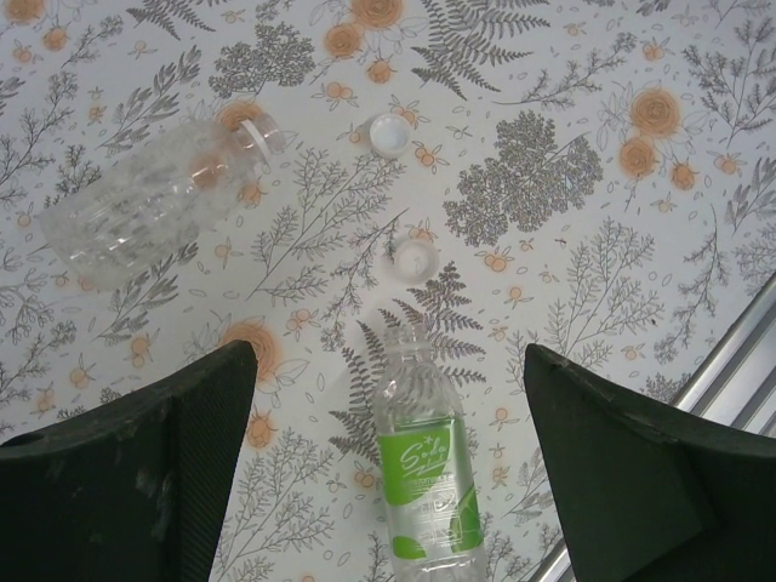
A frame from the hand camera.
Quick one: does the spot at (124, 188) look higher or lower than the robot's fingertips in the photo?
Higher
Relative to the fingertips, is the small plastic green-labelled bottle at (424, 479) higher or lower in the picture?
Lower
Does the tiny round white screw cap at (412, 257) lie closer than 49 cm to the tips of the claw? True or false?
True
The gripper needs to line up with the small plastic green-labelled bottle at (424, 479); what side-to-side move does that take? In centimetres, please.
2.3 cm right
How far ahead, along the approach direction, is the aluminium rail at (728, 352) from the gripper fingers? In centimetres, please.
11.5 cm
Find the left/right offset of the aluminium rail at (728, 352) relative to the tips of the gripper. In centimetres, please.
25.7 cm right
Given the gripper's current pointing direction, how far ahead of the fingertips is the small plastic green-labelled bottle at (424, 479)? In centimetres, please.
1.4 cm
